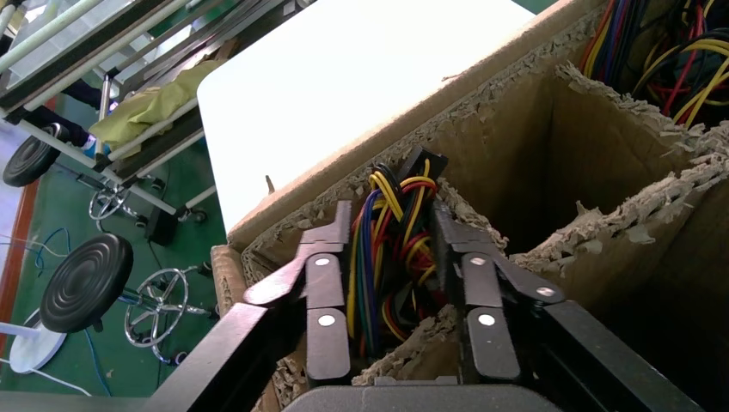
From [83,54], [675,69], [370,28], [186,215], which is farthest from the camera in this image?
[186,215]

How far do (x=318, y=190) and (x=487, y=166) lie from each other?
0.102m

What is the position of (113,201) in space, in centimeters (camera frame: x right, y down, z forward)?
(-133.7, -4.5, 195.3)

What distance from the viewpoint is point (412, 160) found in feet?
0.569

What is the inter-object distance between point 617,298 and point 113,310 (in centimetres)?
196.5

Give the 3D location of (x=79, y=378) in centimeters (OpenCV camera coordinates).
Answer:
(-121.1, 70.8, 156.0)

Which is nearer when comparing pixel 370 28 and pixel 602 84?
pixel 602 84

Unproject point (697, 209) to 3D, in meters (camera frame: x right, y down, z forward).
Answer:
(0.139, 0.000, 0.157)

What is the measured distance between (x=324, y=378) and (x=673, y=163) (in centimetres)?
16.2

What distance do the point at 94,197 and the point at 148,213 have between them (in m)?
0.377

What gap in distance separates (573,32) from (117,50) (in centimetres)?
129.9

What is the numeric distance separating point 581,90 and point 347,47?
0.605m

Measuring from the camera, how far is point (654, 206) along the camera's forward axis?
0.449ft

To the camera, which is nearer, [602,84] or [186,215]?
[602,84]

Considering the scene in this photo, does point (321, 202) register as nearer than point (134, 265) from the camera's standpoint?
Yes

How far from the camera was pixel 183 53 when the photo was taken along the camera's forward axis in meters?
1.654

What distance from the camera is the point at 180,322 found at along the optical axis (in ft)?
4.905

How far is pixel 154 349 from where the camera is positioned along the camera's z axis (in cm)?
140.0

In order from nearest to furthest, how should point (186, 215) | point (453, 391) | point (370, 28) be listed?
point (453, 391), point (370, 28), point (186, 215)

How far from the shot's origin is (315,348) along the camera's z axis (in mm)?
83

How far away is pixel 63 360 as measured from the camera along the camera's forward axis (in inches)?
64.55

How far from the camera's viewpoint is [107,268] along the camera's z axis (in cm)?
115.1

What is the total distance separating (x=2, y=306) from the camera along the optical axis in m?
1.952
